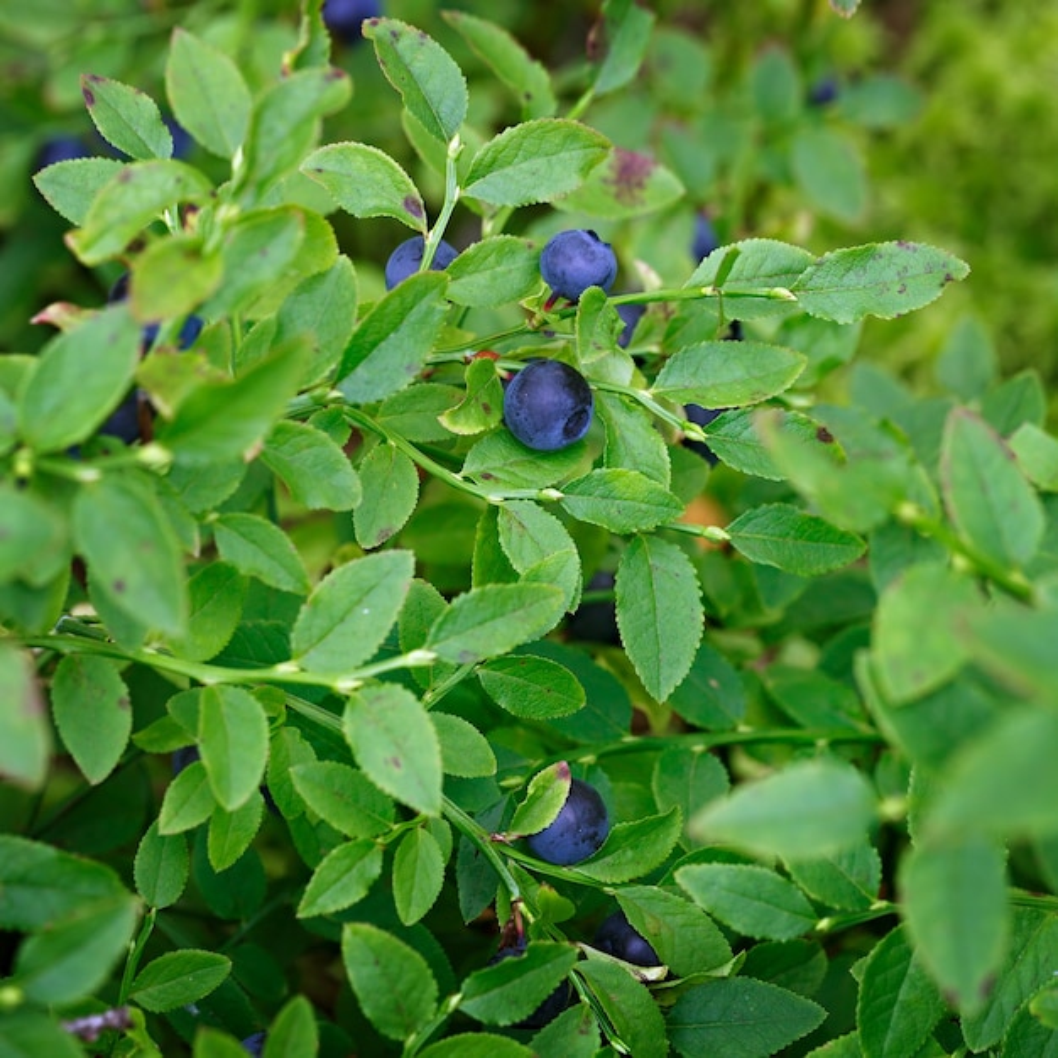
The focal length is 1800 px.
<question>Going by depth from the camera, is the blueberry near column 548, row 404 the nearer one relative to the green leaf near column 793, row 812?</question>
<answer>No</answer>
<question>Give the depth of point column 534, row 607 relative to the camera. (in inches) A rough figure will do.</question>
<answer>Approx. 6 inches</answer>
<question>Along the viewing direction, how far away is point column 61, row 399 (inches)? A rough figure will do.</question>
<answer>Approx. 5 inches</answer>
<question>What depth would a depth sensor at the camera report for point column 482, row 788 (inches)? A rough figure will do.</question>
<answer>Approx. 7 inches</answer>
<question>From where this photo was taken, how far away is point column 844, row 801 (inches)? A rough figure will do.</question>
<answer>Approx. 5 inches</answer>
